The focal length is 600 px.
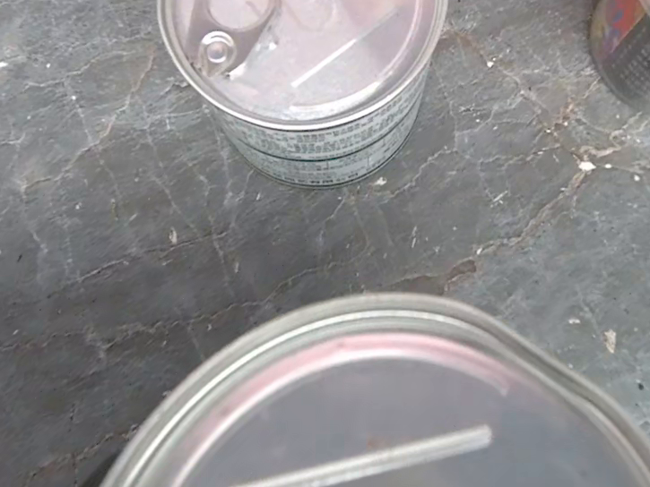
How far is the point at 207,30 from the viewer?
151 millimetres

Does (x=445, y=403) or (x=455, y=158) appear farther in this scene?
(x=455, y=158)

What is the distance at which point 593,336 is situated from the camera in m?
0.194

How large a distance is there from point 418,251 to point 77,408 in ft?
0.377

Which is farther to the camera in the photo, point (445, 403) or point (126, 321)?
point (126, 321)

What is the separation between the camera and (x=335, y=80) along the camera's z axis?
0.150m

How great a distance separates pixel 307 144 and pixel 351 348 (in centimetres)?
8.4

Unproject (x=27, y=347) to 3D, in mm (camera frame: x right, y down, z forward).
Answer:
(-91, 29, 204)

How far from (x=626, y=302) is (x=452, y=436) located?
143 mm

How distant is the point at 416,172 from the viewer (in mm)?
204

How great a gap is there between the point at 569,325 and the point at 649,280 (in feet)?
0.102

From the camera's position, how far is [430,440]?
80 millimetres

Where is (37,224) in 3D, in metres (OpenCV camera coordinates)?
(-0.093, -0.008, 0.209)

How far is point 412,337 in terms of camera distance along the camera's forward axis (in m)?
0.083

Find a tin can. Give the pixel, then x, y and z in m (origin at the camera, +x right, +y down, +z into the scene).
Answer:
(303, 12), at (-0.005, -0.057, 0.153)

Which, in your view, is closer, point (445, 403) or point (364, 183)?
point (445, 403)

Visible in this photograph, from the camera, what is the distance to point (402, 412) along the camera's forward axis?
81 millimetres

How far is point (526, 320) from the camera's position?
0.196 metres
